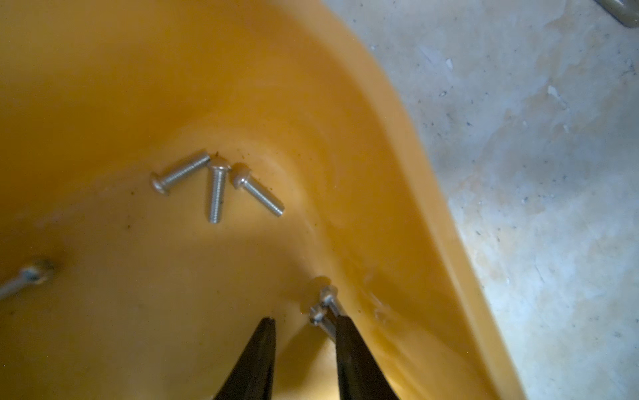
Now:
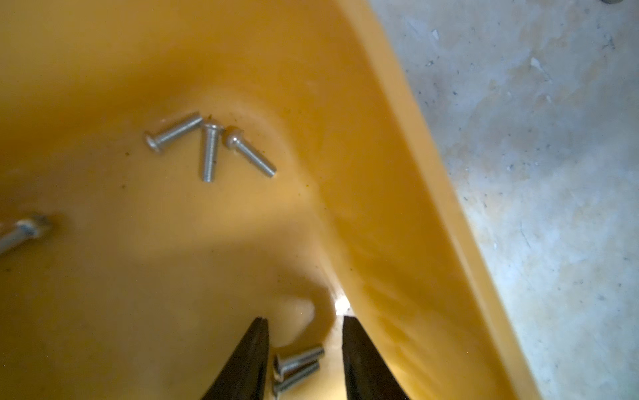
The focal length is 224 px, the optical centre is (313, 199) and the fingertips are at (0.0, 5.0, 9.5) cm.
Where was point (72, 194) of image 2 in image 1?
[75, 237]
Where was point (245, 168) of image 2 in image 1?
[252, 205]
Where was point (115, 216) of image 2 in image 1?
[119, 257]
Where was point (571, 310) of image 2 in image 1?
[586, 348]
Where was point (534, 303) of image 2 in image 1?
[547, 341]
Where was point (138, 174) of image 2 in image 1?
[143, 214]
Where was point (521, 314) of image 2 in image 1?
[533, 352]
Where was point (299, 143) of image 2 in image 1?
[307, 182]
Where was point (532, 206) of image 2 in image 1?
[547, 240]
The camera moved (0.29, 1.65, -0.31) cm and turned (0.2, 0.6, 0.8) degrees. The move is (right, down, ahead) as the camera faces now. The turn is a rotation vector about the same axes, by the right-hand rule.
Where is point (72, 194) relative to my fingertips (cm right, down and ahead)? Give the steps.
In image 1: (75, 237)
Lens distortion: small
Without the rotation = (75, 237) rotated by (-0.2, -0.6, -0.8) degrees = (70, 242)
Shift in y = 242 - 194 = 48 px
Pixels from centre = 242 - 199 = 43 px
Depth = (focal length * move down - pixels from centre * move ahead) / shift = (224 * 1.65 - 43 * (-0.31)) / 48 = (369.6 - (-13.33)) / 48 = 382.93 / 48 = 8.0 cm
Right of the camera = (x - centre x) * depth / focal length = (72 - 313) * 8.0 / 224 = -8.6 cm
Down from the camera = (y - centre y) * depth / focal length = (194 - 199) * 8.0 / 224 = -0.2 cm
From the fingertips = (right, down, depth) - fingertips = (-8.6, -0.2, 8.0) - (0.0, 5.0, 9.5) = (-8.6, -5.2, -1.5) cm
Would closing now pinch that exact spot? no
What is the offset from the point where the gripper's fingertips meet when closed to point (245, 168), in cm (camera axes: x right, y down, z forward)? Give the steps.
In image 1: (252, 205)
Lens distortion: small
Without the rotation = (252, 205) rotated by (-0.2, -0.6, -0.8) degrees = (250, 207)
Shift in y = 207 - 168 = 39 px
Pixels from centre = 207 - 199 = 8 px
Depth = (focal length * move down - pixels from centre * move ahead) / shift = (224 * 1.65 - 8 * (-0.31)) / 39 = (369.6 - (-2.48)) / 39 = 372.08 / 39 = 9.5 cm
Right of the camera = (x - centre x) * depth / focal length = (245 - 313) * 9.5 / 224 = -2.9 cm
Down from the camera = (y - centre y) * depth / focal length = (168 - 199) * 9.5 / 224 = -1.3 cm
From the fingertips = (right, down, depth) - fingertips = (-2.9, -1.3, 9.5) - (0.0, 5.0, 9.5) = (-2.9, -6.3, 0.0) cm
Would closing now pinch that exact spot? no
